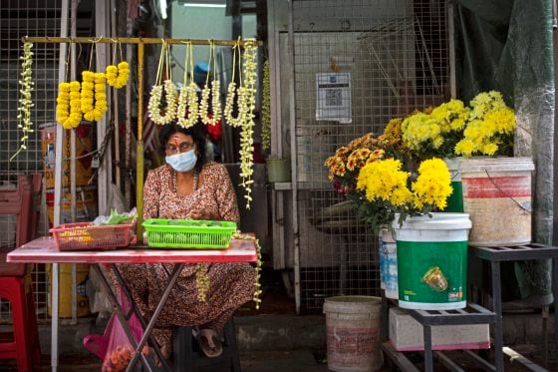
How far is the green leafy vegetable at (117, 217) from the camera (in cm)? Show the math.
Edges: (101, 220), (134, 217)
Actual size ≈ 18.2 cm
Apparent size = √((134 − 101)² + (220 − 217)²) = 33 px
Focal length ≈ 710 px
Distance from the camera = focal length × actual size ÷ apparent size = 710 × 18.2 ÷ 33 = 391.6 cm
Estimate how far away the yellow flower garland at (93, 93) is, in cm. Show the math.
Edges: (93, 72), (93, 121)
Actual size ≈ 27.5 cm
Apparent size = 121 − 72 = 49 px
Distance from the camera = focal length × actual size ÷ apparent size = 710 × 27.5 ÷ 49 = 398.5 cm
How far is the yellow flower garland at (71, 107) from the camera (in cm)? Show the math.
Edges: (68, 82), (70, 128)
Actual size ≈ 25.9 cm
Apparent size = √((70 − 68)² + (128 − 82)²) = 46 px
Distance from the camera = focal length × actual size ÷ apparent size = 710 × 25.9 ÷ 46 = 399.8 cm
